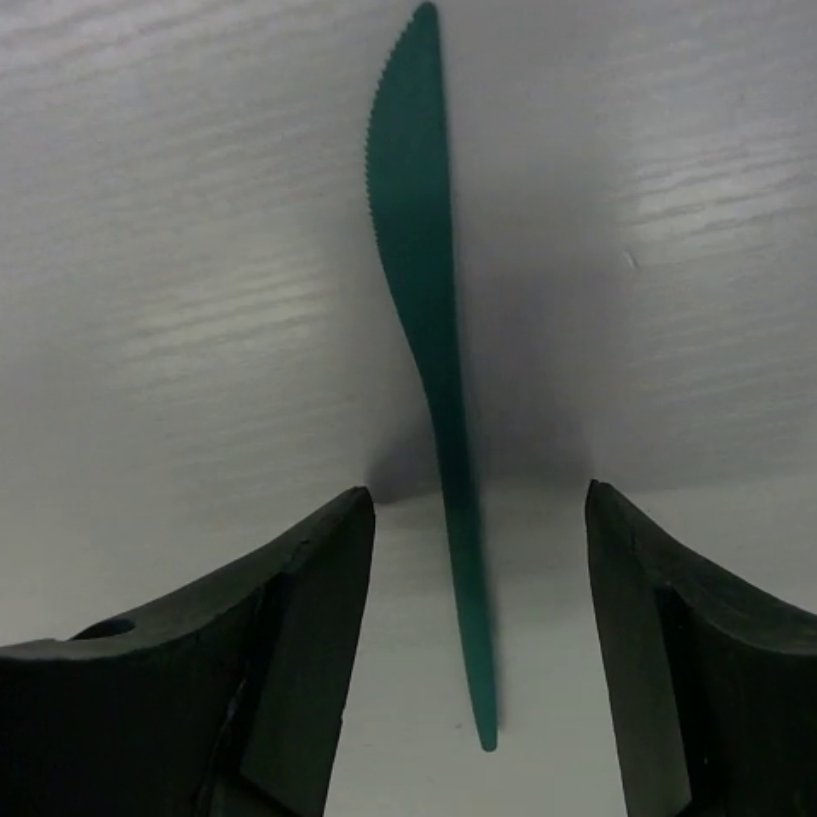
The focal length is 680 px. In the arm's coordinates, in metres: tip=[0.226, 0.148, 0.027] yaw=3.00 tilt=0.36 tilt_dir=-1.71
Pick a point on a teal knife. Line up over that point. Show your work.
Teal knife: at (406, 130)
Spot straight below the gripper: (479, 489)
Gap right in the image ≈ -0.010 m
Gap up in the image ≈ 0.075 m
Image right, in the arm's axes = (cos(yaw), sin(yaw)) = (cos(3.00), sin(3.00)) = (-0.990, 0.141)
Image up, in the arm's axes = (-sin(yaw), cos(yaw)) = (-0.141, -0.990)
Move = gap right · image right + gap up · image up = -0.010 · (-0.990, 0.141) + 0.075 · (-0.141, -0.990) = (-0.001, -0.076) m
Goal = tip + move = (0.226, 0.148) + (-0.001, -0.076) = (0.225, 0.072) m
Length of the move = √((-0.001)² + (-0.076)²) = 0.076 m
Lined up before moving (within 0.02 m)? 0.076 ≥ 0.02, so no
